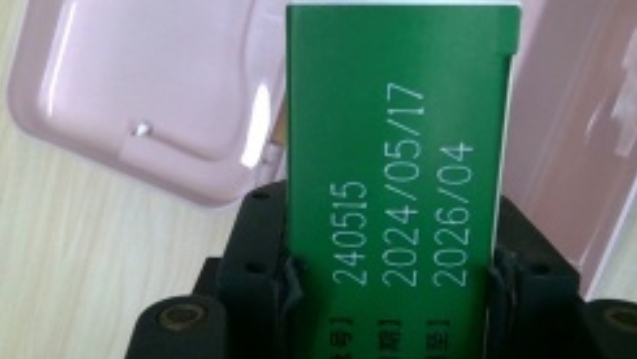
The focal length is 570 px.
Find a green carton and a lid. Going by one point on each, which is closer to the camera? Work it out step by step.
Green carton: pixel (401, 251), depth ~ 8.2 cm
Lid: pixel (162, 32), depth ~ 31.2 cm
Depths: 8.2 < 31.2
Closer to the camera: green carton
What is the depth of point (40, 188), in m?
0.427
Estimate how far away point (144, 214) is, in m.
0.419
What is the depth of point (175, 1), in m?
0.309
